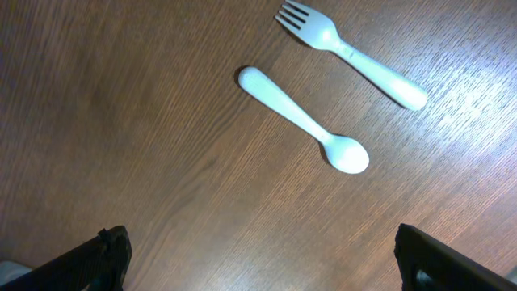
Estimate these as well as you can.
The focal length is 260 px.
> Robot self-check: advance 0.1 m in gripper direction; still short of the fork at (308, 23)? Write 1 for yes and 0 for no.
1
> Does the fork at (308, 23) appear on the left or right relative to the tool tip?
right
